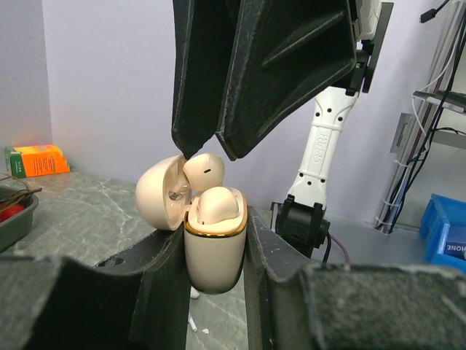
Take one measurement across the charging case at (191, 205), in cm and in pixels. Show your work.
Physical size ≈ 5.0 cm
Endpoints: (160, 162), (240, 270)
Size in pixels = √((240 - 160)² + (270 - 162)²) = 134 px
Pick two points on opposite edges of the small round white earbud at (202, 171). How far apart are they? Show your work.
Physical size ≈ 1.6 cm
Endpoints: (186, 177), (223, 166)
Size in pixels = √((223 - 186)² + (177 - 166)²) = 39 px
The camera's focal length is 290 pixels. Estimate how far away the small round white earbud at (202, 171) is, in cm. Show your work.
Distance = focal length · physical size / size in pixels = 290 · 1.6 / 39 = 11.9 cm
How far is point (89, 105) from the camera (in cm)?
82.8
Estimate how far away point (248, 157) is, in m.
0.792
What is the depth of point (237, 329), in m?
0.407
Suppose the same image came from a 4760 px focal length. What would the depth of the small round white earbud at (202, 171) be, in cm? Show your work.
Distance = focal length · physical size / size in pixels = 4760 · 1.6 / 39 = 195.3 cm
